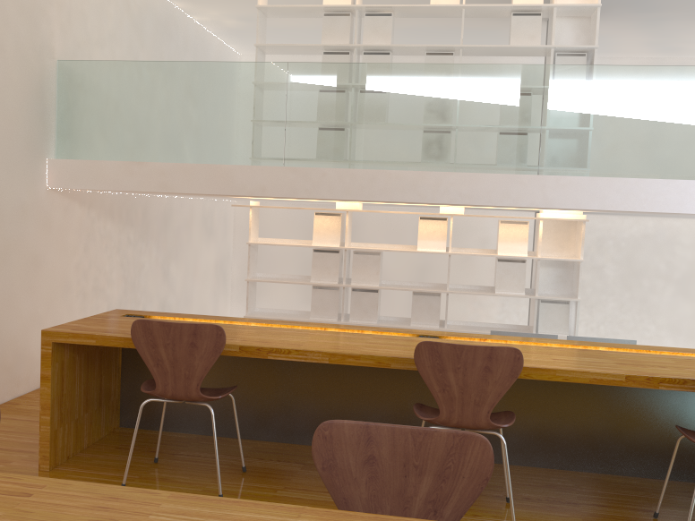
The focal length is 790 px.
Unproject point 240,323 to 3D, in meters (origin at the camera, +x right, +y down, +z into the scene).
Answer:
(-0.51, 0.30, 3.78)

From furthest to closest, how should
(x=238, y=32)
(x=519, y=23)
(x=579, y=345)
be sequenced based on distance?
(x=238, y=32) > (x=519, y=23) > (x=579, y=345)

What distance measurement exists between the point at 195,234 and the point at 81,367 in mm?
6174

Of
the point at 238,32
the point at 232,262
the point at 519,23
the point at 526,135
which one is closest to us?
the point at 526,135

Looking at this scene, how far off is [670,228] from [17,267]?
8.23m

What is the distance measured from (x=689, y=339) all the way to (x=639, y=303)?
2.57 ft

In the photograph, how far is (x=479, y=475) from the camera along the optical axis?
169 centimetres

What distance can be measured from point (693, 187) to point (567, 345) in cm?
240

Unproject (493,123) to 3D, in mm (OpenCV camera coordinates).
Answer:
(1025, -965, 5647)

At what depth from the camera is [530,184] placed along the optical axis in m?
5.53

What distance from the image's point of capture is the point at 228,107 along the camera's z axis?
5.89m

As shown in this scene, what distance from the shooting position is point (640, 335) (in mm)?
10680

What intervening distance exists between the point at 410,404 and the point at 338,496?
2.12 metres

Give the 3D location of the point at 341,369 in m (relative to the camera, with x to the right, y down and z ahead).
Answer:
(-0.03, 0.53, 3.84)

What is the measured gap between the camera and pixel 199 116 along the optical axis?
5921mm

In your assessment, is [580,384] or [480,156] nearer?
[580,384]

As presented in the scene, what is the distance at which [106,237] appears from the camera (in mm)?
7101

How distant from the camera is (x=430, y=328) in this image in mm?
6873

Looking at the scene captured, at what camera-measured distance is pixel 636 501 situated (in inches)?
133

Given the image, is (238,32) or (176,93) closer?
(176,93)

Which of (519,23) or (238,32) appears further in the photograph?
(238,32)

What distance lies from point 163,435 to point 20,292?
2.40m

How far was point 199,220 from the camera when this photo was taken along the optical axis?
32.0 feet
